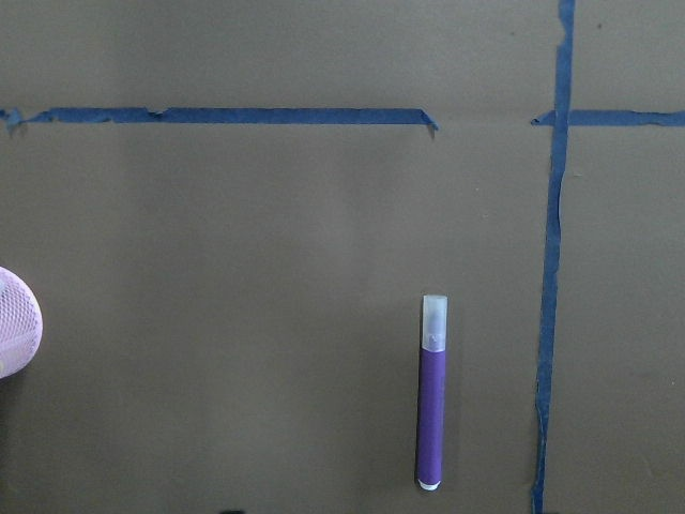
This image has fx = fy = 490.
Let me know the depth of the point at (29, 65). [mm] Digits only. 326
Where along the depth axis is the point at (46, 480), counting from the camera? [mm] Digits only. 354
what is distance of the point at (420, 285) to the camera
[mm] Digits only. 333
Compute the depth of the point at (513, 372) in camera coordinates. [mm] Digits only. 336
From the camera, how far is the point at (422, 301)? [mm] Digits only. 334
